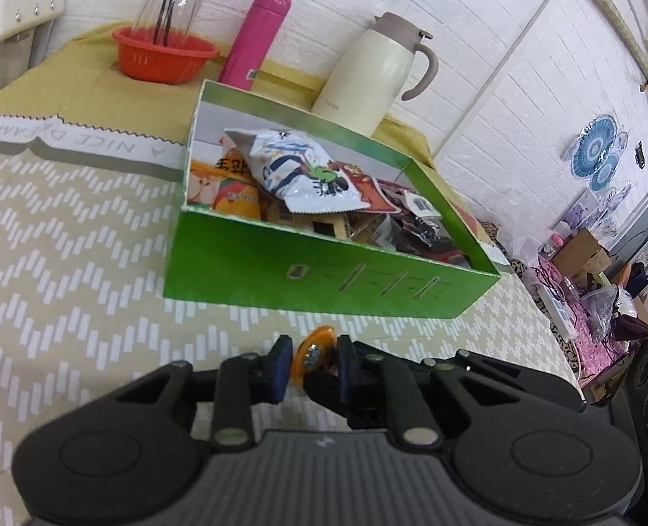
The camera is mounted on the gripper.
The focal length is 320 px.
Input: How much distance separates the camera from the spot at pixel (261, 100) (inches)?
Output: The camera sees the spot at pixel (261, 100) at a depth of 11.7 in.
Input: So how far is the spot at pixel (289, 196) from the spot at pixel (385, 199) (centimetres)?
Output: Measured in 3D, the distance from the spot at pixel (289, 196) to the spot at pixel (385, 199) is 11.4 cm.
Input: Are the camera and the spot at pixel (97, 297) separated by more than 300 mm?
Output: No
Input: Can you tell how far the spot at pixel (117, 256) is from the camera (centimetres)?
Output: The estimated depth of the spot at pixel (117, 256) from the camera is 17.6 cm.
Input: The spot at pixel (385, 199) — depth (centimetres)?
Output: In this image, the depth of the spot at pixel (385, 199) is roughly 27.8 cm.
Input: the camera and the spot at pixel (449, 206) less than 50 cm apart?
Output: Yes
